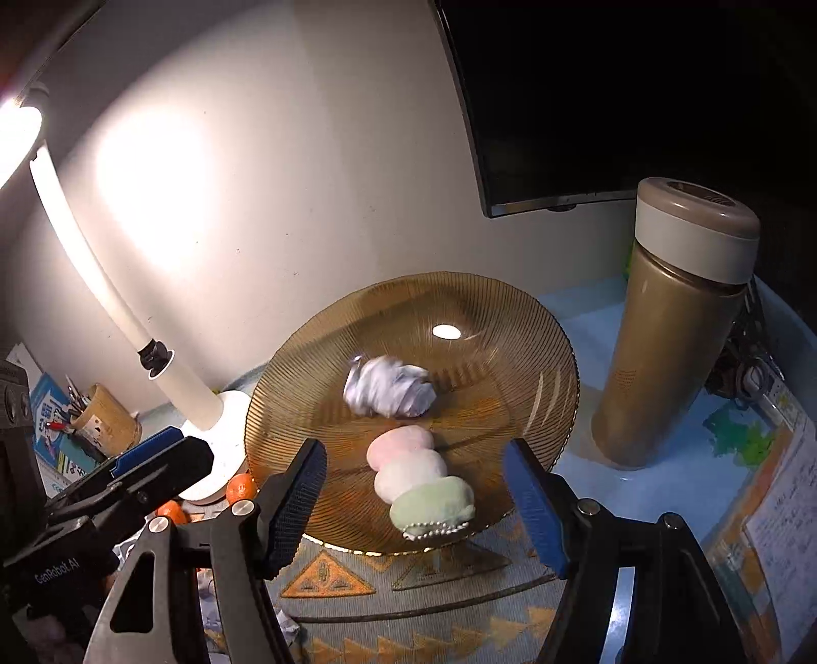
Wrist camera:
Give three numbers, x, y, z, in cm: the position of the crumpled paper ball relative to the camera, with axes x right, y down, z forward.
=> (-1.8, 2.5, 25.9)
In cm, what is the displacement from the camera's optical center to the tan flask? Use the axes x right, y down, z forward.
=> (12.9, -1.4, 11.2)
Assuming the axes x right, y down, z forward, what is the location of the white desk lamp in cm relative to the camera?
=> (-25.1, 5.0, 32.1)
